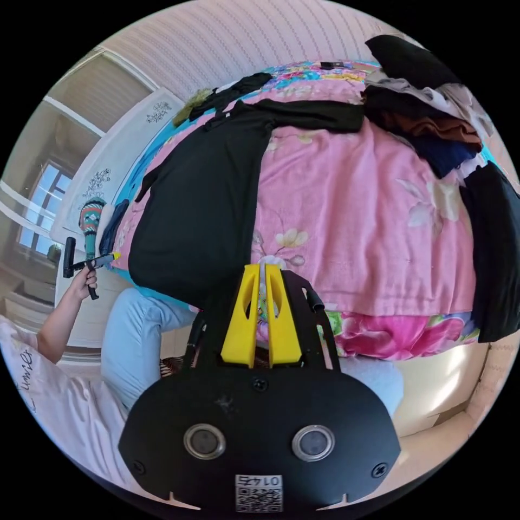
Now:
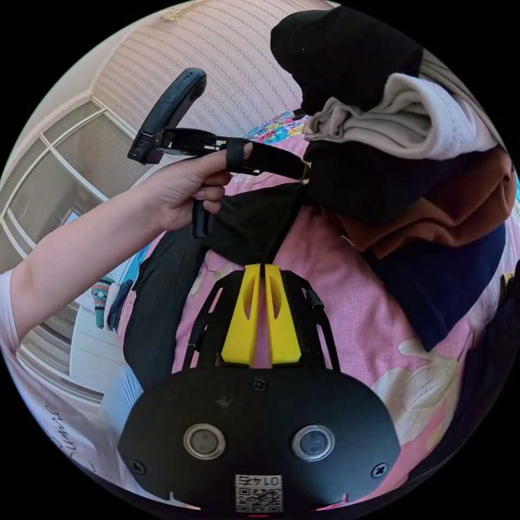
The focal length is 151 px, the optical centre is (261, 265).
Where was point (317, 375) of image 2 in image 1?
on the gripper
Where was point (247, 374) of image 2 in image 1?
on the gripper
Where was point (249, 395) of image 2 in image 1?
on the gripper
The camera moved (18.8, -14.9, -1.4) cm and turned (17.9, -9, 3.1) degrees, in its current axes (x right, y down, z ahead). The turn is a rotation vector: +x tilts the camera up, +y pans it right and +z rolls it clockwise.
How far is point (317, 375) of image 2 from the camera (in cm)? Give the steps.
Same point in image 1: it moves with the camera, so can't triangulate
Estimated depth: about 4.5 cm
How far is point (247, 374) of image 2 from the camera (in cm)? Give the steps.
Same point in image 1: it moves with the camera, so can't triangulate
Estimated depth: about 4.7 cm
